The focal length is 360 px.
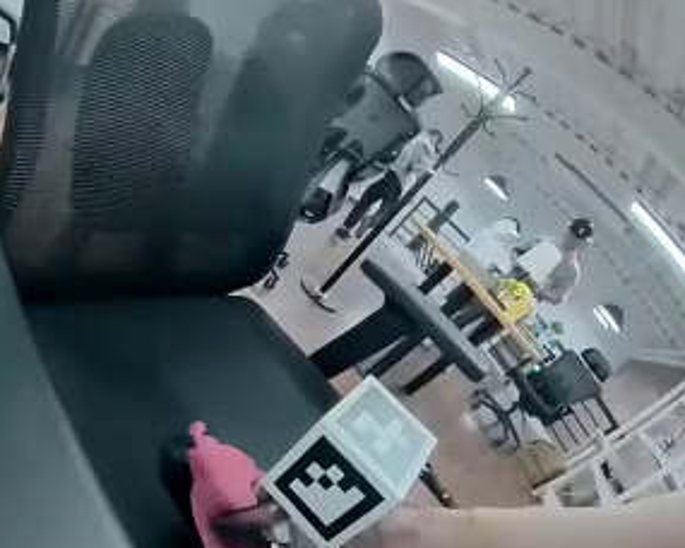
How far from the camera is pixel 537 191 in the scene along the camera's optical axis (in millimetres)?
4712

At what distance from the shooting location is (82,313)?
14.05 inches

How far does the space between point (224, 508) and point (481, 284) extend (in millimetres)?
1600

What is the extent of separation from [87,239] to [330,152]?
4.305ft

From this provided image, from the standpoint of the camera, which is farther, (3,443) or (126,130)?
(126,130)

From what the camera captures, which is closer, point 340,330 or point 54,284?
point 54,284

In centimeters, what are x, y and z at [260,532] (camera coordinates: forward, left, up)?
(22.5, 5.6, -19.6)

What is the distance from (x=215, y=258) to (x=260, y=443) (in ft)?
0.906

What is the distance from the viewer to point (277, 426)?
41.6cm

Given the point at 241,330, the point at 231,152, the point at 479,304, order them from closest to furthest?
1. the point at 231,152
2. the point at 241,330
3. the point at 479,304

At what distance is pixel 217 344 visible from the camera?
1.540 ft

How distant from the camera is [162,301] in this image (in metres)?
0.472

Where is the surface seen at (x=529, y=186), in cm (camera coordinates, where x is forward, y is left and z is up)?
(474.3, -235.0, 117.8)

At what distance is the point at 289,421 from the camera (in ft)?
1.433

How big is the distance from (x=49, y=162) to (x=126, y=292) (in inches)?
8.29

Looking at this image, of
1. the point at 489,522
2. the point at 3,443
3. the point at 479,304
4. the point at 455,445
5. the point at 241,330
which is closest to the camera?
the point at 3,443

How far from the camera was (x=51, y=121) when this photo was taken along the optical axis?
0.264 m

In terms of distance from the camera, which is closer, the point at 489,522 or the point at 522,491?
the point at 489,522

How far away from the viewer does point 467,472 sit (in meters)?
1.838

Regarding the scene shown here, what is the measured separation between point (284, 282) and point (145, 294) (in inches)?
62.56

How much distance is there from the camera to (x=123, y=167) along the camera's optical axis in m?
0.344

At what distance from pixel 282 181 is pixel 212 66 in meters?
0.191

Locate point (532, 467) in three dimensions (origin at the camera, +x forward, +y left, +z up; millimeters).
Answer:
(2509, -1553, -1368)
